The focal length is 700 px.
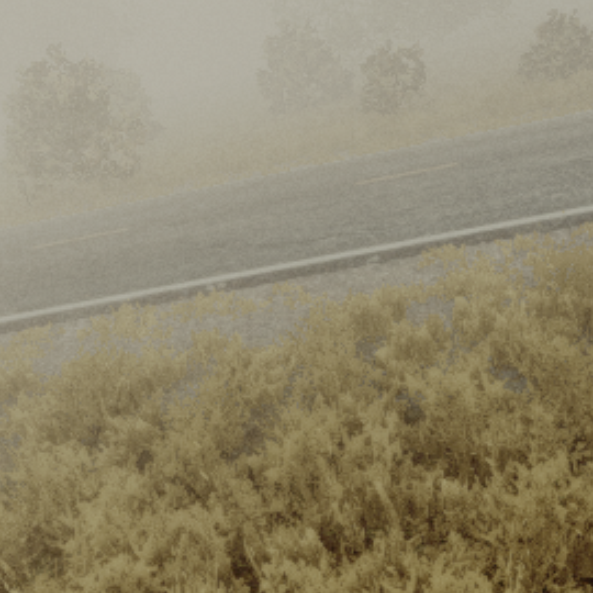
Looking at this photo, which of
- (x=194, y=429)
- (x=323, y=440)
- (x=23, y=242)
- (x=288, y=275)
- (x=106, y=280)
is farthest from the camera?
(x=23, y=242)

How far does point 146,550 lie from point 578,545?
2.33 metres

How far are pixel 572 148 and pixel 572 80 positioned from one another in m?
9.03

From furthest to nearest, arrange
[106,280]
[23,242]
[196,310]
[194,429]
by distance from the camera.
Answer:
[23,242], [106,280], [196,310], [194,429]

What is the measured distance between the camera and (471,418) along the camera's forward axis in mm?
4612

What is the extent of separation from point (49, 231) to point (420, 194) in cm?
746

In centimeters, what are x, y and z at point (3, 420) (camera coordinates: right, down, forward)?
(-267, 115, 628)

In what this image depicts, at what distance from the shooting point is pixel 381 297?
6.80 m

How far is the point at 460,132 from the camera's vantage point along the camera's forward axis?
16348 mm

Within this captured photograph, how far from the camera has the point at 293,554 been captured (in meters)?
3.92

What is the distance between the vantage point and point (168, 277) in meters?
9.43

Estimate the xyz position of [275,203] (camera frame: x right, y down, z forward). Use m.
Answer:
(-0.37, -1.55, 12.13)

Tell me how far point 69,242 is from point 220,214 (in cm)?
276

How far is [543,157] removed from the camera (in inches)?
450

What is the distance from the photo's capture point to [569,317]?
240 inches

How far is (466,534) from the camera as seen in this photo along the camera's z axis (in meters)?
4.18

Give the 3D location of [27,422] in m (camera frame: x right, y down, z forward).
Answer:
(-2.32, 1.10, 5.93)

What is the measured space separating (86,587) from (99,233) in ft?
32.2

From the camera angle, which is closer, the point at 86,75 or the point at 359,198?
the point at 359,198

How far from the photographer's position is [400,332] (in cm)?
592

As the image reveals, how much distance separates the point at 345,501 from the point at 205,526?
84 cm

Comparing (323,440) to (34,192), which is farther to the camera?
(34,192)

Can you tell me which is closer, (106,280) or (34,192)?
(106,280)
